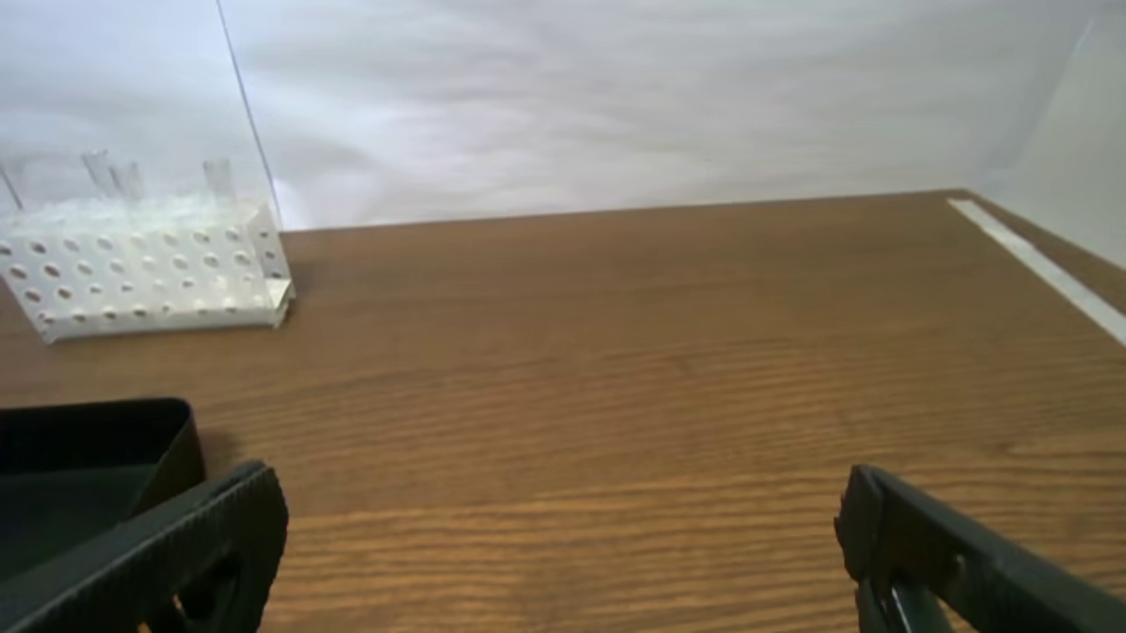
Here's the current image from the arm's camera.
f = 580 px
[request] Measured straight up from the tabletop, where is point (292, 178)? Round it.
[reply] 2 inches
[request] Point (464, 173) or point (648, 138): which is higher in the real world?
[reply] point (648, 138)
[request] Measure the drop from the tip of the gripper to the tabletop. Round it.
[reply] 7 inches
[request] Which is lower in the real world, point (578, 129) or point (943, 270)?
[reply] point (943, 270)
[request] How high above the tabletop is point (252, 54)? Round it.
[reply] 7 inches
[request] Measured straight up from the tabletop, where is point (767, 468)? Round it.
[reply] 0 inches
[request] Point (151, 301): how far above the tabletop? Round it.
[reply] 1 inch
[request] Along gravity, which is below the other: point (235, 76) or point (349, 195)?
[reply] point (349, 195)
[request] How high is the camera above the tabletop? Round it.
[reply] 10 inches
